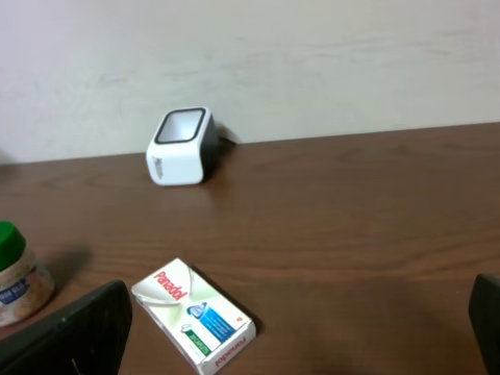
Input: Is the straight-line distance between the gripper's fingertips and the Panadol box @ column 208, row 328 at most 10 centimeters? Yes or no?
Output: No.
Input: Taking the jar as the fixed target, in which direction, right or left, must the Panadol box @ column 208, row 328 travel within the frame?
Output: Left.
